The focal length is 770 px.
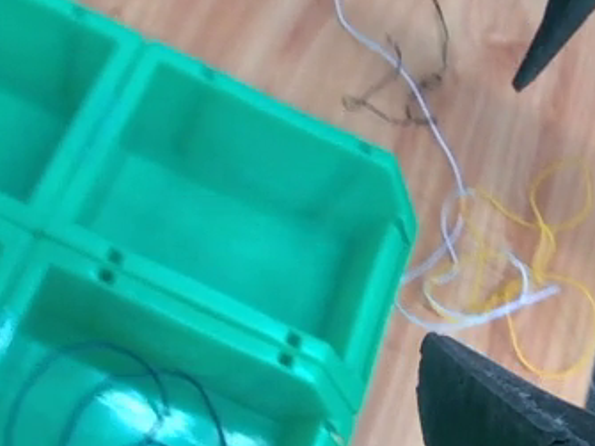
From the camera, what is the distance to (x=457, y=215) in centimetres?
50.5

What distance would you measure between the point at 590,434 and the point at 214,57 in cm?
42.1

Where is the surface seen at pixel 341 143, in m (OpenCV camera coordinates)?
(0.021, -0.040, 0.401)

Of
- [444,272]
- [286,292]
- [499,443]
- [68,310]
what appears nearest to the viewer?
[499,443]

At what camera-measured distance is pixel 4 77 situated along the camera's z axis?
0.426m

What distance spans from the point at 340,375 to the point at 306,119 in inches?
5.11

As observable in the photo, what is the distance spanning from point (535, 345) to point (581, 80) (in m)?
0.212

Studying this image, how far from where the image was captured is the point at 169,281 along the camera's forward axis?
34.0 centimetres

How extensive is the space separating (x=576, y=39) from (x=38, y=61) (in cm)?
39.8

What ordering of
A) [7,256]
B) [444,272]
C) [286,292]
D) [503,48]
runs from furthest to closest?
[503,48]
[444,272]
[286,292]
[7,256]

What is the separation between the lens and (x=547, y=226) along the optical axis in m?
0.526

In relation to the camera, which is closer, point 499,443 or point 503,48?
point 499,443

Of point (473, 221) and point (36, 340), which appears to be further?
point (473, 221)

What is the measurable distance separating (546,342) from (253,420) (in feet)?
0.649

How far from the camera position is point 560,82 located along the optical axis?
58.0 centimetres

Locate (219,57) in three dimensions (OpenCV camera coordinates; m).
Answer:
(-0.051, -0.105, 0.491)

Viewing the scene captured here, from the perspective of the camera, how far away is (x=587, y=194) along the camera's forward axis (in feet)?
1.796

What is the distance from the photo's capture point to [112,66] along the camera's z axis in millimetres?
372

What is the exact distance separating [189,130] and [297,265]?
0.331 feet

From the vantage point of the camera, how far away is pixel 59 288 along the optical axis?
0.343 meters

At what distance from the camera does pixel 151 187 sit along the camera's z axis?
0.439m

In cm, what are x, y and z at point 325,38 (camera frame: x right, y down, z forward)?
(1.7, -12.3, 52.6)

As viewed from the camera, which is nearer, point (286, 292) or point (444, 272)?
point (286, 292)
